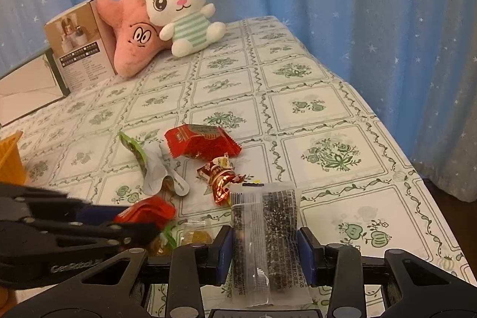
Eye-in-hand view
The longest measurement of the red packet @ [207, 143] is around 7cm.
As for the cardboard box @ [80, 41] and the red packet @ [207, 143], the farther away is the cardboard box.
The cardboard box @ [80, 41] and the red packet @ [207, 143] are 46cm apart.
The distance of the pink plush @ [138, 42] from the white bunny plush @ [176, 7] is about 11cm.
